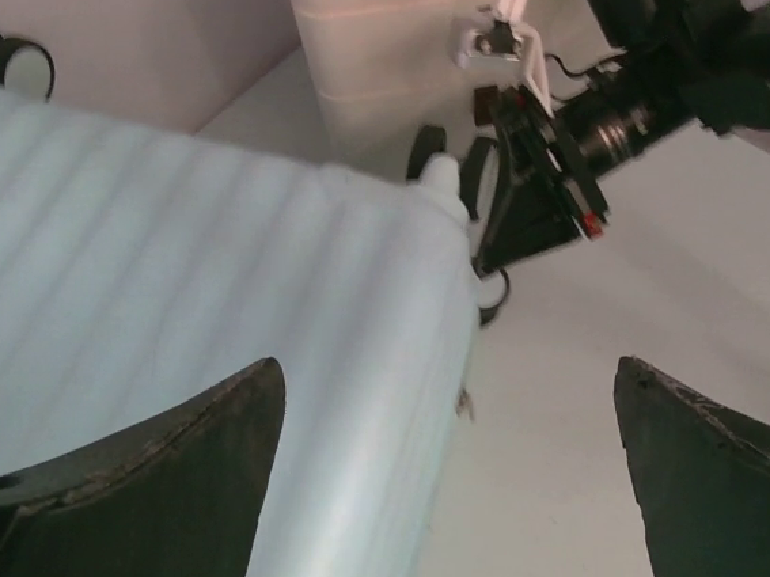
How far must the fingertips go to be at the wheel at pixel [18, 67] in centimetres? A rough figure will do. Number only.
=> 44
